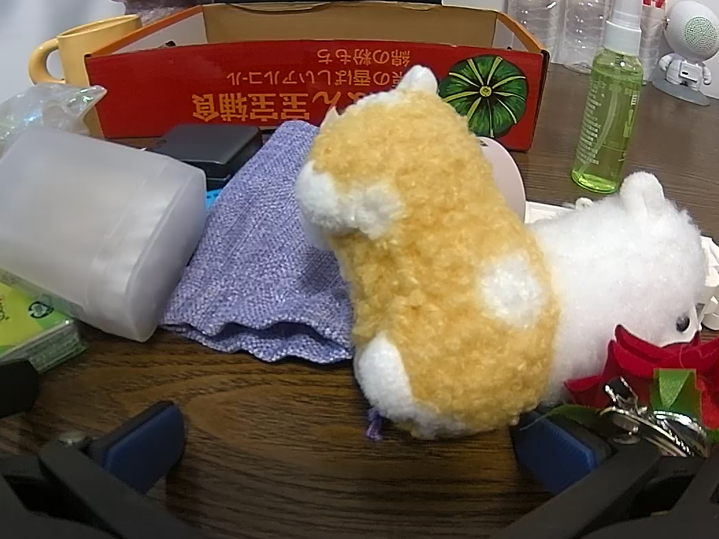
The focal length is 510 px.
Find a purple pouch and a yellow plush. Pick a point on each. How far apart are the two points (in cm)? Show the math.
Purple pouch: pixel (263, 273), depth ≈ 19.4 cm
Yellow plush: pixel (434, 273), depth ≈ 12.4 cm
Offset in the image plane ≈ 5.4 cm
Depth offset = 19.4 - 12.4 = 7.0 cm
Total distance = sqrt(offset in the image plane^2 + depth offset^2) = sqrt(5.4^2 + 7.0^2) = 8.8 cm
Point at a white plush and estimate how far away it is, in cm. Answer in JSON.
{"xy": [625, 253], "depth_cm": 12.8}
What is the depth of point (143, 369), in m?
0.176
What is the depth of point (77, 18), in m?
0.636
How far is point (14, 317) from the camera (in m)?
0.169
